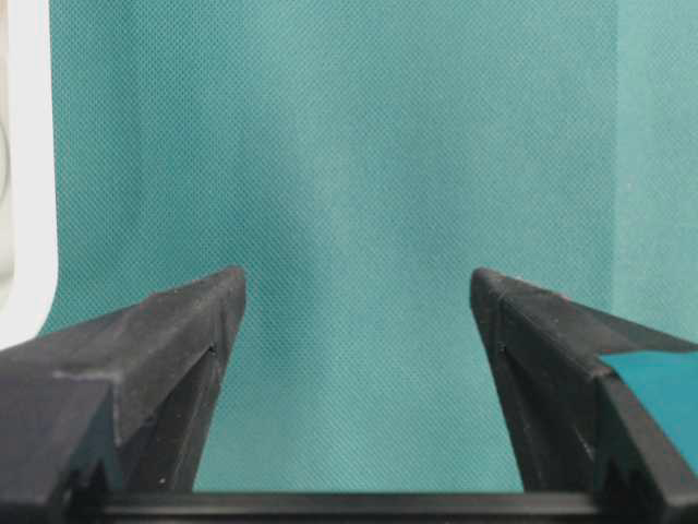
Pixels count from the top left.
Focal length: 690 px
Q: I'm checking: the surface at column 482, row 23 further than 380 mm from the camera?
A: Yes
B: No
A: B
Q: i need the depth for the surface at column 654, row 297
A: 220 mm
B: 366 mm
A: A
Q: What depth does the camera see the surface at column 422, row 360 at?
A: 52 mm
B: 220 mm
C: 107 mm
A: B
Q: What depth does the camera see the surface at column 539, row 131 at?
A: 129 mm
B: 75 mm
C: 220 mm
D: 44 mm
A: C
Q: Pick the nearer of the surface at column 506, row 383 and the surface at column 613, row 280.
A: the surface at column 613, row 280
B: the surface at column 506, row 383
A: B
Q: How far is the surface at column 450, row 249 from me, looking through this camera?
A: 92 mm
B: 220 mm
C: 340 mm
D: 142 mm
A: B
